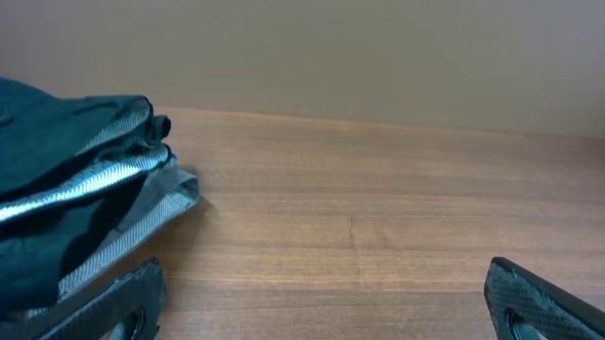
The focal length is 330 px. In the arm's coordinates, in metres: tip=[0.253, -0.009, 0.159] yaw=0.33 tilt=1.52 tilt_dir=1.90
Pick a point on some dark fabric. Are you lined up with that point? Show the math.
Dark fabric: pixel (51, 239)
Spot straight below the gripper: below the picture
Gap right in the picture ≈ -0.138 m
Gap up in the picture ≈ 0.062 m
Picture right, in the arm's axes = (cos(yaw), sin(yaw)) = (cos(0.33), sin(0.33)) = (0.946, 0.324)
Picture up, in the arm's axes = (-sin(yaw), cos(yaw)) = (-0.324, 0.946)
Move = gap right * picture right + gap up * picture up = -0.138 * (0.946, 0.324) + 0.062 * (-0.324, 0.946) = (-0.151, 0.014) m
New position = tip + move = (0.253, -0.009) + (-0.151, 0.014) = (0.102, 0.005) m
Distance to move = sqrt((-0.151)^2 + 0.014^2) = 0.152 m
Lined up (within 0.02 m)? 0.152 >= 0.02, so no
